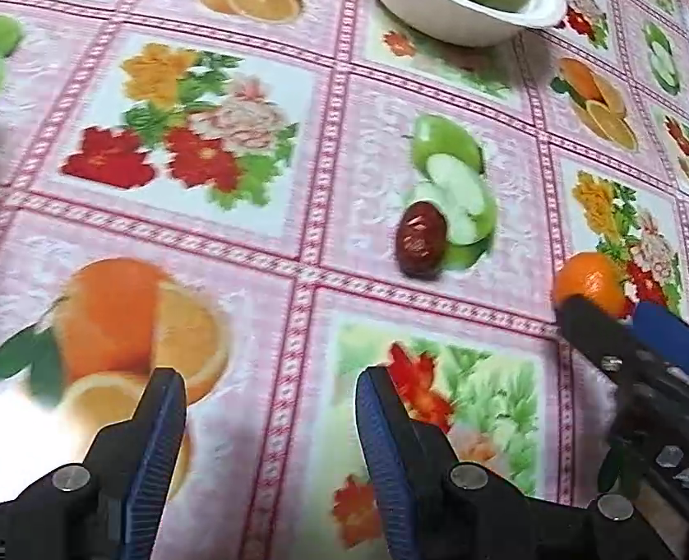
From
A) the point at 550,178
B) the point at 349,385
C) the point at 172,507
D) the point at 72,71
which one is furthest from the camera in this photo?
the point at 550,178

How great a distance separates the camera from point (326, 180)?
0.703 feet

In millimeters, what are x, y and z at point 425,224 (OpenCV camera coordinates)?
(32, -22, 197)

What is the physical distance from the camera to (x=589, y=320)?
168 millimetres

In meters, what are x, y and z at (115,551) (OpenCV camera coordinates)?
(-0.033, 0.042, 0.063)

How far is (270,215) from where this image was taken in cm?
19.9

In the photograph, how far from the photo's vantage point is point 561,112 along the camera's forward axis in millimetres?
288

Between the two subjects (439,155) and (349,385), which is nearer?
(349,385)

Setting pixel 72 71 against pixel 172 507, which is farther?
pixel 72 71

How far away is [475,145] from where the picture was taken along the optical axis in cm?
25.0

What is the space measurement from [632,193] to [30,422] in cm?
33.1

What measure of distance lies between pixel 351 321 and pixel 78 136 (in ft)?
0.450

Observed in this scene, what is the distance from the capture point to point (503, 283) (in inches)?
8.63

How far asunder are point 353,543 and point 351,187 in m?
0.143

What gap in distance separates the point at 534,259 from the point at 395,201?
7.3 cm

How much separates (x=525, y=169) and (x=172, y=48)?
0.193 metres

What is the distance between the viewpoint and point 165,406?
0.329 ft

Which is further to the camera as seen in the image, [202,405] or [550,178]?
[550,178]

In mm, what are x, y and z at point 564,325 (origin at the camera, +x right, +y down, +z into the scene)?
(83, 17, 177)

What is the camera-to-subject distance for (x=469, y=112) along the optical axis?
10.24 inches

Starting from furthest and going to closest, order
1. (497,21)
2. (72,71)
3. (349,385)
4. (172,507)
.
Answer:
1. (497,21)
2. (72,71)
3. (349,385)
4. (172,507)

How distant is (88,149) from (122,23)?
0.087 meters

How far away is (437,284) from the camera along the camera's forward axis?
208 mm
